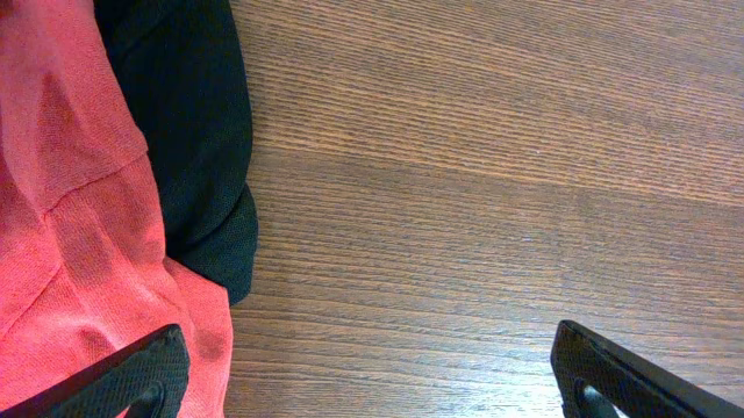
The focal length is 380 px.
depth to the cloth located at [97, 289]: 12 cm
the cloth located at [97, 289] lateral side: Left
